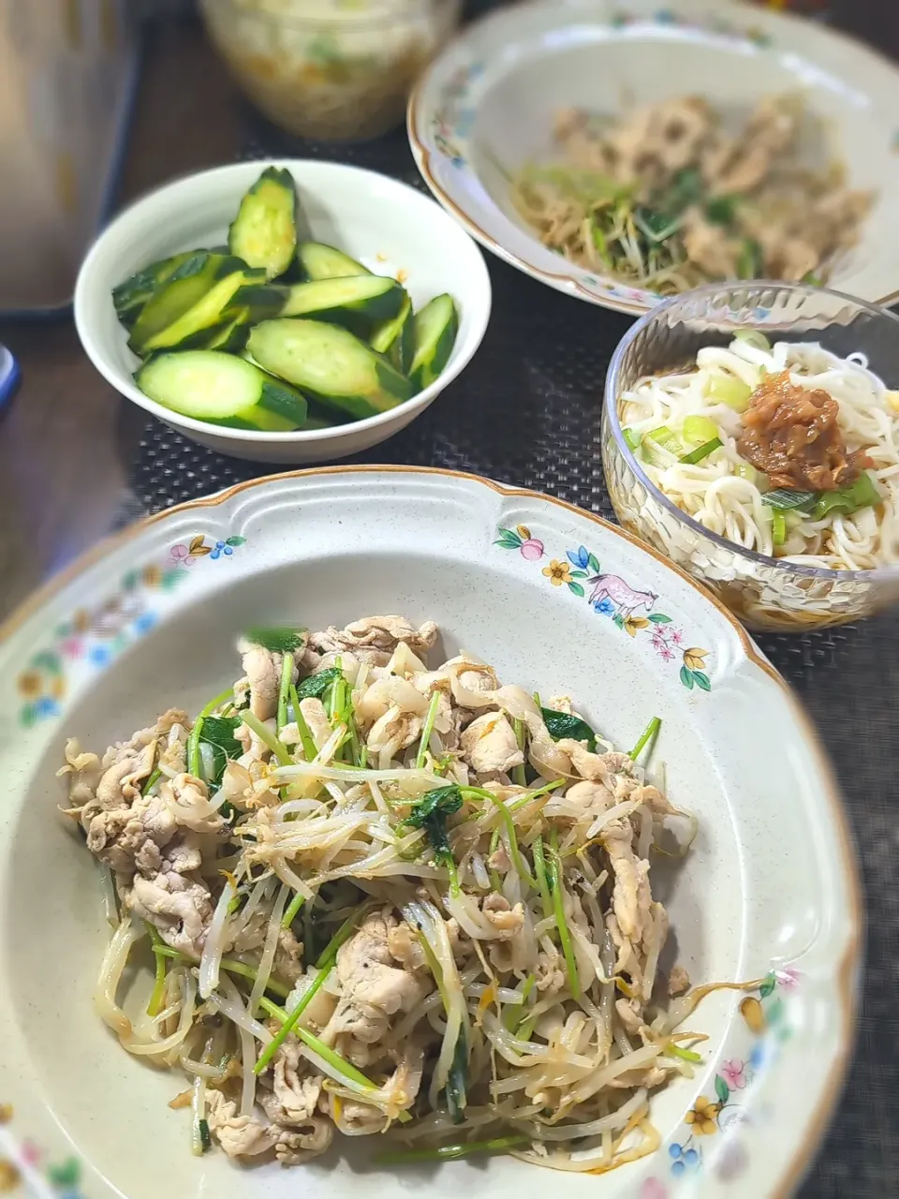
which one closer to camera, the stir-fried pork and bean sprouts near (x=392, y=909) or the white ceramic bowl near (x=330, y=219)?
stir-fried pork and bean sprouts
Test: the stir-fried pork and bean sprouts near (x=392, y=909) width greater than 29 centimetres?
No.
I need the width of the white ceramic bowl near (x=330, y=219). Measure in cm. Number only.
14.2
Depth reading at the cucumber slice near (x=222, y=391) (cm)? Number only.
37.8
